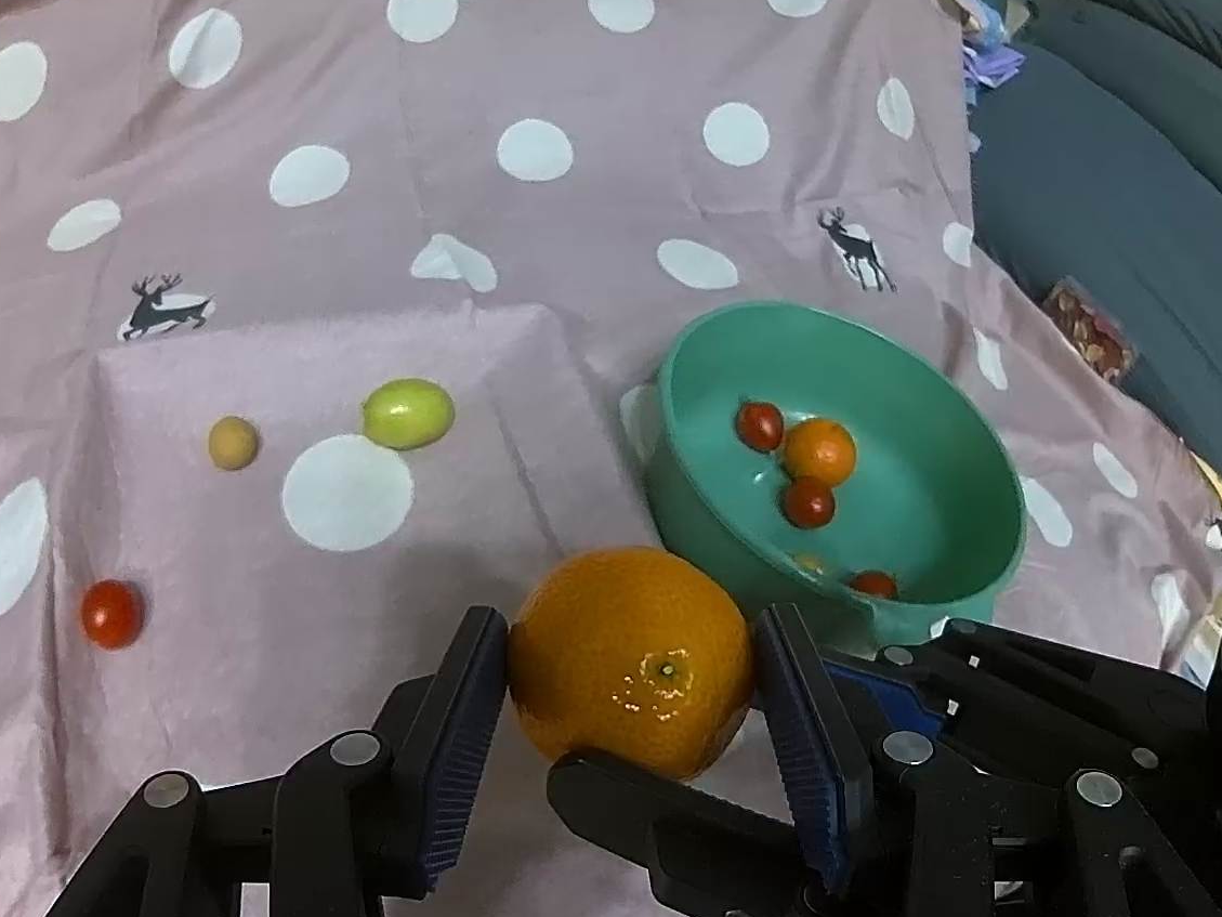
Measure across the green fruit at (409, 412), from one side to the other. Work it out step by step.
Actual span: about 3.6 cm
Edge pixels: (409, 378), (409, 448)
Span in pixels = 448 - 378 = 70 px
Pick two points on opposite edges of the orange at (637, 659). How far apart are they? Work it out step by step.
Actual span: about 4.2 cm
Edge pixels: (509, 641), (751, 675)
Span in pixels = sqrt((751 - 509)^2 + (675 - 641)^2) = 244 px
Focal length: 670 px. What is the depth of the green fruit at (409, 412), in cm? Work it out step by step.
Distance from the camera = focal length * actual span / span in pixels = 670 * 3.6 / 70 = 34.5 cm
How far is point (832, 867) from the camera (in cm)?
6.6
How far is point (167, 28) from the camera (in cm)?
37.1
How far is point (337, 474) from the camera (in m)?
0.32
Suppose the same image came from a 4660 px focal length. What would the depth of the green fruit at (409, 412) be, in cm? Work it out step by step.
Distance from the camera = focal length * actual span / span in pixels = 4660 * 3.6 / 70 = 239.7 cm
